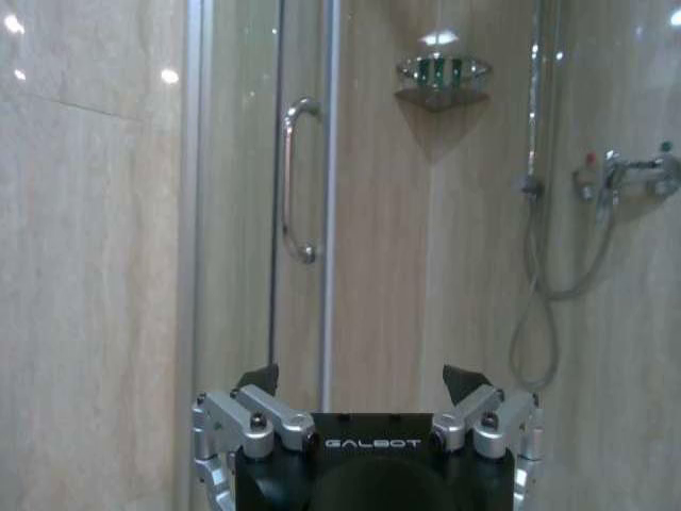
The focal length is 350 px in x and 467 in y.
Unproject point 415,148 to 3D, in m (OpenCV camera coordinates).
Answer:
(0.242, -0.287, 1.151)

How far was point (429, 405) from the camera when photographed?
3.926 ft

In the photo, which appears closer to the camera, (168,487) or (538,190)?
(168,487)

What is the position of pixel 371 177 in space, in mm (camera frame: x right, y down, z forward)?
(87, -195, 1042)

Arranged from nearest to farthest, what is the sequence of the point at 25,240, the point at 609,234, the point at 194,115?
the point at 25,240 < the point at 194,115 < the point at 609,234

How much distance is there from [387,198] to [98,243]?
754 mm

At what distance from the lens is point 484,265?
1.086m

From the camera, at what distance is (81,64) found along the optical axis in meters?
0.618

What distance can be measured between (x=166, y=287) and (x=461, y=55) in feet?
3.220

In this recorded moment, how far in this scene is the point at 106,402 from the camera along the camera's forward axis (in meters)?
0.664

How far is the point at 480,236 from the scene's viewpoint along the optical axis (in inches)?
43.01

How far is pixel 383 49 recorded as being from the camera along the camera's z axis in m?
1.049

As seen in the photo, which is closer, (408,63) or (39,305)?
(39,305)

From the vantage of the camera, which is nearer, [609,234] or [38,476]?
[38,476]

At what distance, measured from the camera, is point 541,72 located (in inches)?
36.51

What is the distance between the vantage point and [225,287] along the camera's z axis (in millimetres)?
708

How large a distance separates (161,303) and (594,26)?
44.43 inches

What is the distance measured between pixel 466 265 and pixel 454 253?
49 mm

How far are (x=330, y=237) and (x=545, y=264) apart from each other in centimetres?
77.3

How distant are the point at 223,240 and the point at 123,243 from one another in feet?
0.608

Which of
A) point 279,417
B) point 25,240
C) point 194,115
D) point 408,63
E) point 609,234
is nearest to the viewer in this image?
point 279,417

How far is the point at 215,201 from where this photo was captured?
71.7cm

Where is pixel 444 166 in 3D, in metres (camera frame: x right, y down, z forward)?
(0.346, -0.248, 1.179)
